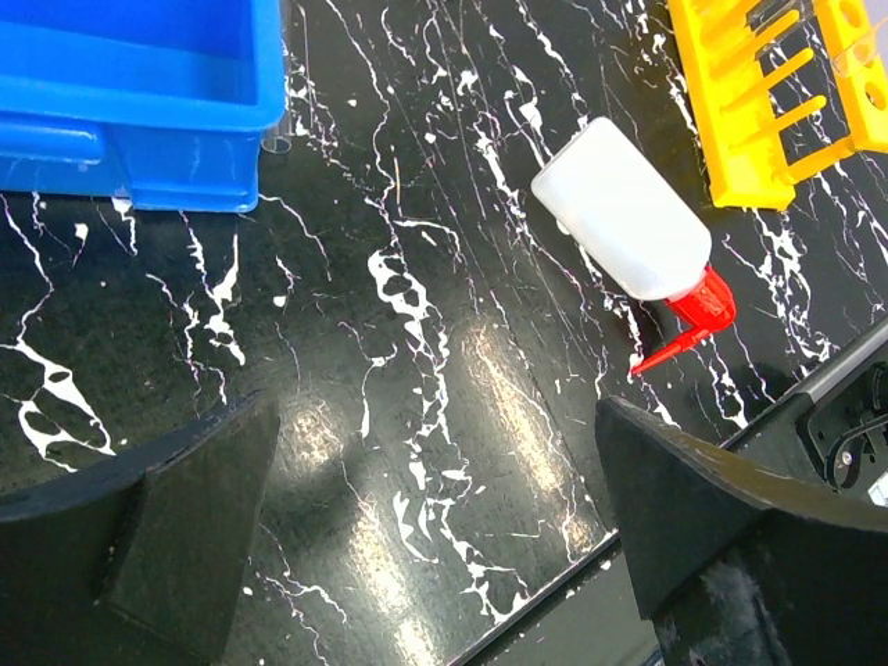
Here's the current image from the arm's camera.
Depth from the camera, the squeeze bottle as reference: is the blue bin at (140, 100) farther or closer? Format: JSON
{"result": "closer"}
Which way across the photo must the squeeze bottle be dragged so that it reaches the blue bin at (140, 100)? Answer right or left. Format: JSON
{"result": "left"}
